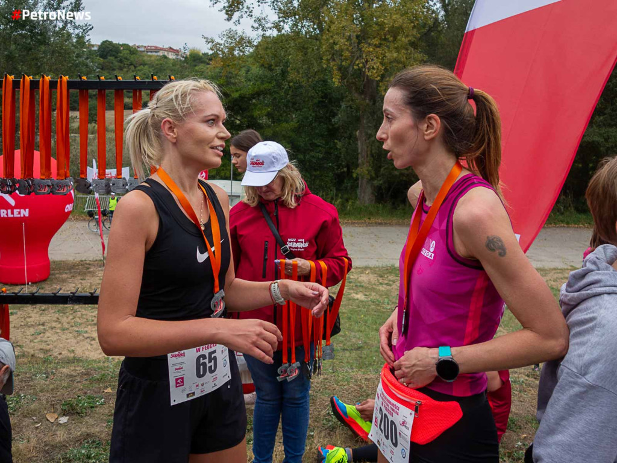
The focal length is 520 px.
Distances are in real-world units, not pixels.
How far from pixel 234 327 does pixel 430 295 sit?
0.68 meters

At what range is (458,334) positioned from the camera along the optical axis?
5.75ft

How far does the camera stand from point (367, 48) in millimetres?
15148

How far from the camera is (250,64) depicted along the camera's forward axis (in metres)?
19.7

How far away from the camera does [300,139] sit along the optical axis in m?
21.5

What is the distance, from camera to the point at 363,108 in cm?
1866

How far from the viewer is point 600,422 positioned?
1362 millimetres

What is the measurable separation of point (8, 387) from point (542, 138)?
10.7 feet

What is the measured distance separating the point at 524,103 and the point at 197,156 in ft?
7.55

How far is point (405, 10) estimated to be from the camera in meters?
15.2

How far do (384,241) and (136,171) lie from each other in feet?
41.1

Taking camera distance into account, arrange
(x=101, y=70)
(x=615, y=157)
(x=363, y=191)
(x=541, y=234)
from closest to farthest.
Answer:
1. (x=615, y=157)
2. (x=541, y=234)
3. (x=363, y=191)
4. (x=101, y=70)

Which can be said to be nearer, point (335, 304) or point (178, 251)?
point (178, 251)

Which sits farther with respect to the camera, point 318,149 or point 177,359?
point 318,149

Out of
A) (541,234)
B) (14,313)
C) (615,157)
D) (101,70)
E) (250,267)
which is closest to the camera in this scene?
(615,157)

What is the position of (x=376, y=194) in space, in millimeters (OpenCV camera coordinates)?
(2740, -1498, 21172)

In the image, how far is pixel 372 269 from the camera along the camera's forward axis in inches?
417

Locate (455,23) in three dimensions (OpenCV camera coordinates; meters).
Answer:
(5.15, -7.26, 18.31)

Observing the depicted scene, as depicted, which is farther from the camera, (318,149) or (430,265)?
(318,149)

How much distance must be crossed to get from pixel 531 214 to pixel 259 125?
18.3 meters

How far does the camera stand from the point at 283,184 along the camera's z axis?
3.30m

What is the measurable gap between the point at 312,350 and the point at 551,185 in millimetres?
1852

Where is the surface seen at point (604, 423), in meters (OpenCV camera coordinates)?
(0.77, 0.50, 1.36)
